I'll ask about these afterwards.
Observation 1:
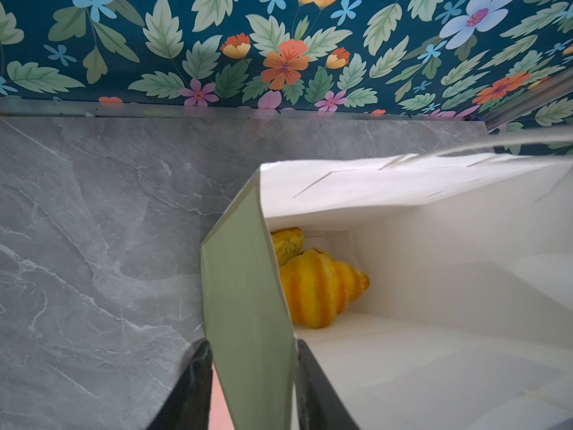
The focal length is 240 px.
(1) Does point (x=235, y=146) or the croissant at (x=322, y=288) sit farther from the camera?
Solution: point (x=235, y=146)
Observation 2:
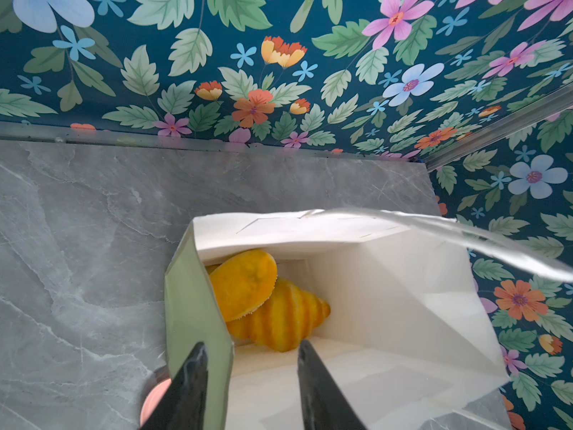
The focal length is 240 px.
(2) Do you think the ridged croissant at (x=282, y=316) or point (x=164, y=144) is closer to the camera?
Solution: the ridged croissant at (x=282, y=316)
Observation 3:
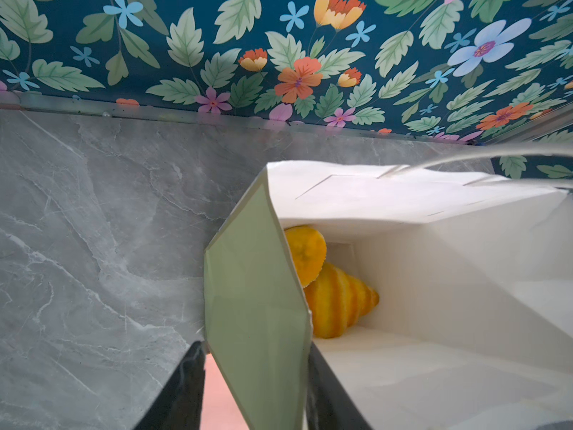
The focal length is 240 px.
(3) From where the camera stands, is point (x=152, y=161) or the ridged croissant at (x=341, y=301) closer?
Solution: the ridged croissant at (x=341, y=301)
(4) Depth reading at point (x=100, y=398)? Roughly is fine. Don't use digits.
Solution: twenty-five centimetres
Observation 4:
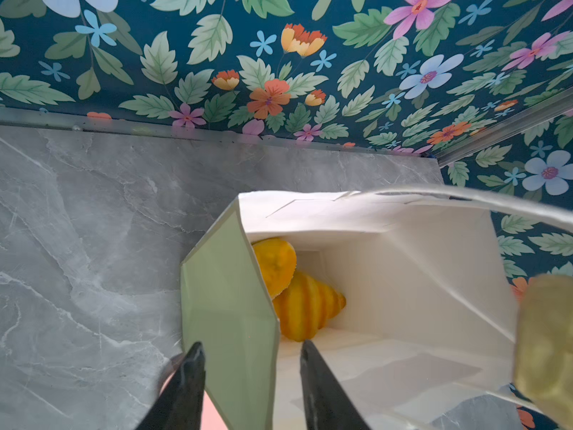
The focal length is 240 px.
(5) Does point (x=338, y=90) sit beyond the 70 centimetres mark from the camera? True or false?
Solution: false
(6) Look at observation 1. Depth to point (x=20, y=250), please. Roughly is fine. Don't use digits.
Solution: twenty-four centimetres
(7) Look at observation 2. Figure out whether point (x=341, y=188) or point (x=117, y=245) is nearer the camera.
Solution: point (x=117, y=245)
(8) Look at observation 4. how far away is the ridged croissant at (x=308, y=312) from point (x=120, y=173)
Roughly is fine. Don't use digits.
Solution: thirty-two centimetres
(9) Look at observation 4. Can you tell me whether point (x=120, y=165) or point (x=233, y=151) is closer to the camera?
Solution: point (x=120, y=165)
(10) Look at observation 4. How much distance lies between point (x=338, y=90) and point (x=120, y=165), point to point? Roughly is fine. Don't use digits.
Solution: thirty-seven centimetres
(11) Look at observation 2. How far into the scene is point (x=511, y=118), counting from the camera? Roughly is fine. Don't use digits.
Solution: sixty-three centimetres
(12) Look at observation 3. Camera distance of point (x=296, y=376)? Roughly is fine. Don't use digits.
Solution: eight centimetres
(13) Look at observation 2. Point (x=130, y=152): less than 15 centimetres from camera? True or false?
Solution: false
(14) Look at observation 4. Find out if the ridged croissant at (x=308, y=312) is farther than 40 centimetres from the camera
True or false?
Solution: false
